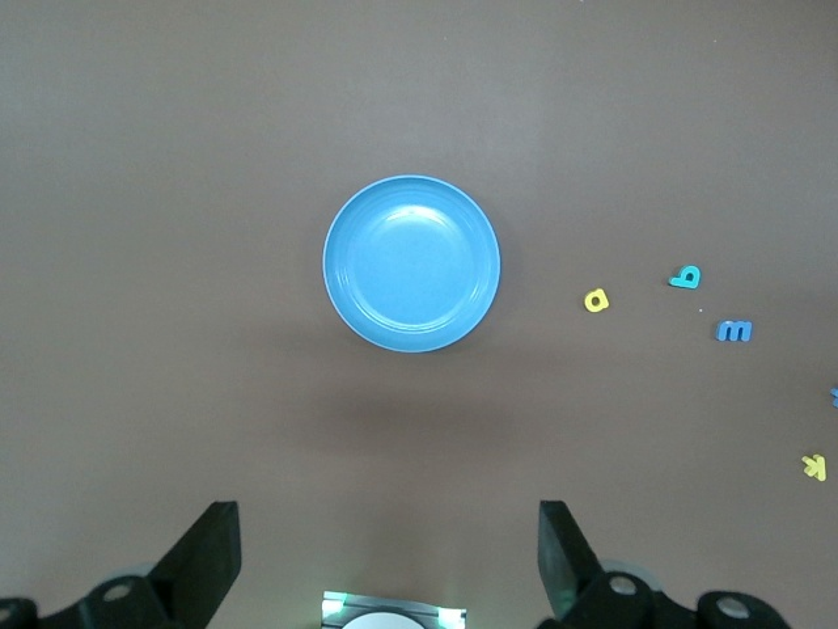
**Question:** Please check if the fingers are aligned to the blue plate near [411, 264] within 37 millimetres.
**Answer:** No.

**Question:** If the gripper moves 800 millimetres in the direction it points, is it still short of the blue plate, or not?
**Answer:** No.

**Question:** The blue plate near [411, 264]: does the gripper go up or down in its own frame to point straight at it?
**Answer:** Up.

